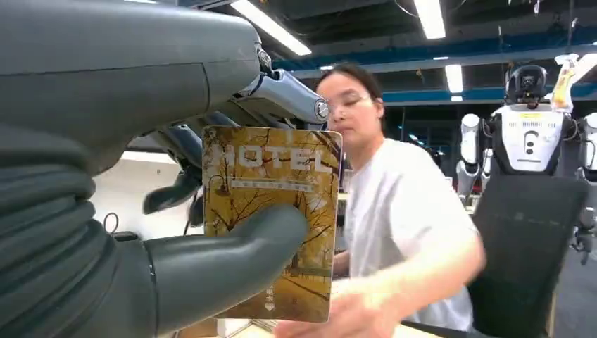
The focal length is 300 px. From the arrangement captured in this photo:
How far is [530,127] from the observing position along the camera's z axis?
1515 millimetres

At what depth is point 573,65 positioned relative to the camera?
57.30 inches

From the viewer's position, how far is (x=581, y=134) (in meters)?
1.473

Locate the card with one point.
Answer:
(315, 222)

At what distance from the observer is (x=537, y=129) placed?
149.6 centimetres

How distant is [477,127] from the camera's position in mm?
1698

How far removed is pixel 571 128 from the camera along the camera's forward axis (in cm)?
148.3
